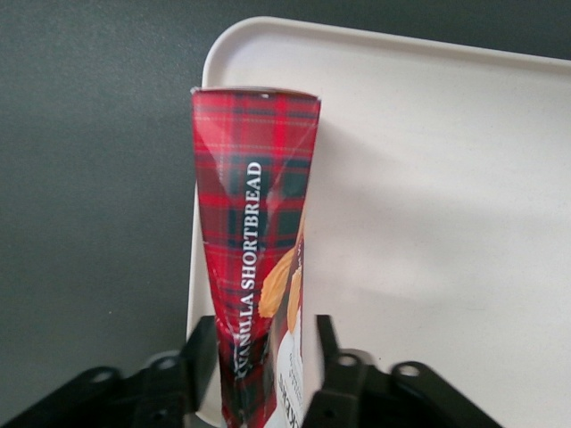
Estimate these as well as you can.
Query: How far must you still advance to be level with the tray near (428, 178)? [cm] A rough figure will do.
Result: 7 cm
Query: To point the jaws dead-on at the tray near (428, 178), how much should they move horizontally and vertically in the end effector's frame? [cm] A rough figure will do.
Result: right 10 cm; up 7 cm
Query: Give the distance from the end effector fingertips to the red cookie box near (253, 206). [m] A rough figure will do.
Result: 0.08 m
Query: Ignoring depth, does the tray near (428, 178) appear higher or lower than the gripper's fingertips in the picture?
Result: higher
